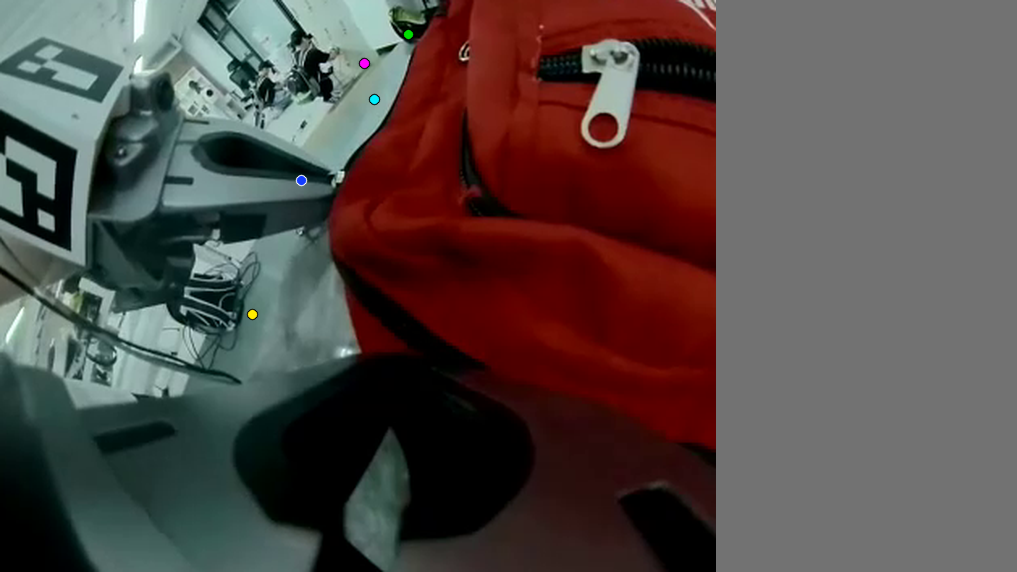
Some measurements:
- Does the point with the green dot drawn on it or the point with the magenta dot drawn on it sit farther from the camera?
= point with the magenta dot drawn on it
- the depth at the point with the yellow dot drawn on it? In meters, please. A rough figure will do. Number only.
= 1.4
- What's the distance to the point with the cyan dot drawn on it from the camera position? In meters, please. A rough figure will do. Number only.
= 1.6
